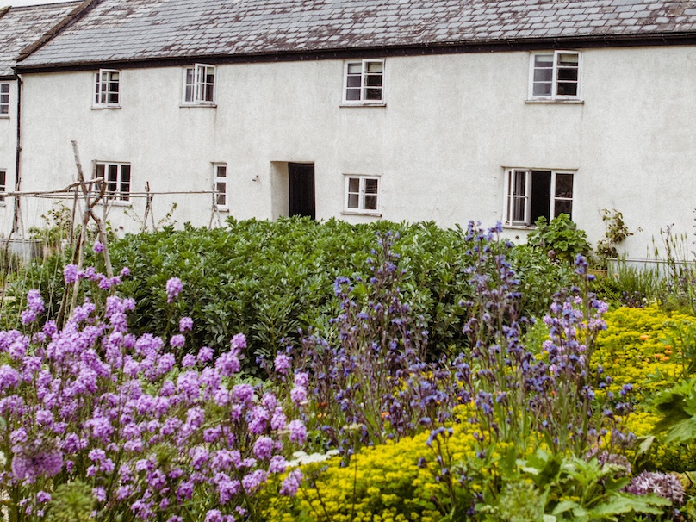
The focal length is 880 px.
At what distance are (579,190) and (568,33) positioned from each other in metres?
2.80

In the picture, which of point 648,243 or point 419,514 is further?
point 648,243

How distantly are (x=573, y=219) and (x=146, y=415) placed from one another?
42.1 feet

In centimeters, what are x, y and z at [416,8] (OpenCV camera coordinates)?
(144, -527, 1807)

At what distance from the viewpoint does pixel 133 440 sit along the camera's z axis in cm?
350

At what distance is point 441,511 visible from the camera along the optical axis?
11.4ft

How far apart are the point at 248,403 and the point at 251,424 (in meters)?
0.21

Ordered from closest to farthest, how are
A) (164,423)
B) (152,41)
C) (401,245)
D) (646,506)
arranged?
(646,506) < (164,423) < (401,245) < (152,41)

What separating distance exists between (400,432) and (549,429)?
0.73m

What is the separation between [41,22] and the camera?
26.9 m

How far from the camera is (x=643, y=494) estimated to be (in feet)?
11.3

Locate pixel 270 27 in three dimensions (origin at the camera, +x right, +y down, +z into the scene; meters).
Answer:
(-1.72, -5.27, 19.84)

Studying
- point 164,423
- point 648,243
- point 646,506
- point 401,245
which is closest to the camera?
point 646,506

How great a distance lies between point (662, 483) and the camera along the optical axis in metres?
3.52

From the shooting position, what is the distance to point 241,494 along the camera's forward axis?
3.76m

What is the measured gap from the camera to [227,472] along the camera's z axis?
138 inches

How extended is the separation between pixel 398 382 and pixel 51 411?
233cm

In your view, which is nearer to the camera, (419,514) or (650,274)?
(419,514)

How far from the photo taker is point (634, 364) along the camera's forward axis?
18.4 feet

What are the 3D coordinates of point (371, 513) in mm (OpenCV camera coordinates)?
(96, 955, 3400)

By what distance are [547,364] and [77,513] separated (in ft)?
9.83

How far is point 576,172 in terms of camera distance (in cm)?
1553

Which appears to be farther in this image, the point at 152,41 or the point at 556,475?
the point at 152,41
